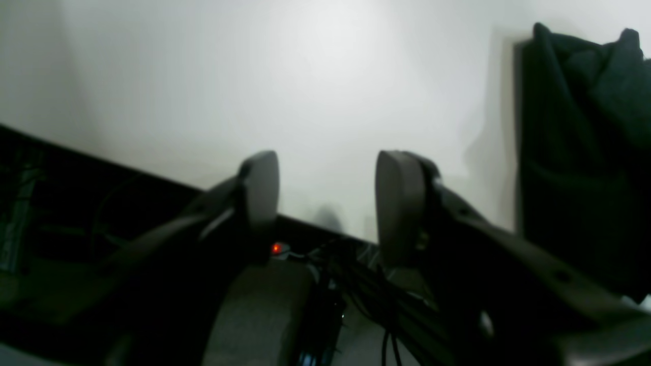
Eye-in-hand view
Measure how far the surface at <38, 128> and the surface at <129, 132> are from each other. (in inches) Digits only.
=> 1.2
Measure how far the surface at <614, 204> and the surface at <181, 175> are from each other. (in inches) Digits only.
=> 10.1
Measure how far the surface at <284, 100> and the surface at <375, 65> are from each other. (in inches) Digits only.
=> 2.1
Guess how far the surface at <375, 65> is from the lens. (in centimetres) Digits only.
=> 14.8
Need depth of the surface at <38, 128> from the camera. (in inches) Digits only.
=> 4.1
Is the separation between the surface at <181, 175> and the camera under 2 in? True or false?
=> false
